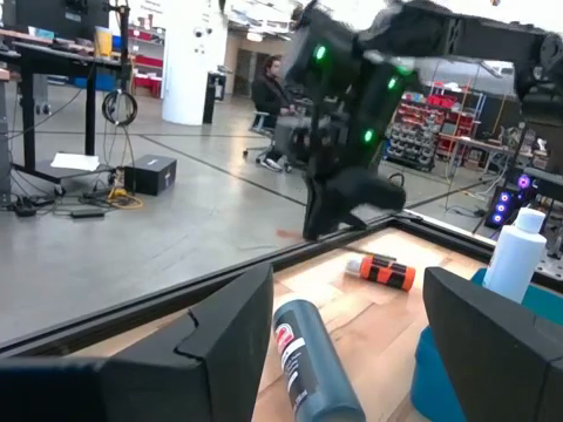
Of point (336, 278) and point (80, 182), the one nearer the lens is point (336, 278).
Point (407, 270) and point (80, 182) are 325.6 cm apart.
From the lens, point (365, 126) is about 37.9 cm away.
Out of point (524, 283) and point (407, 270), the one further from the camera is point (407, 270).
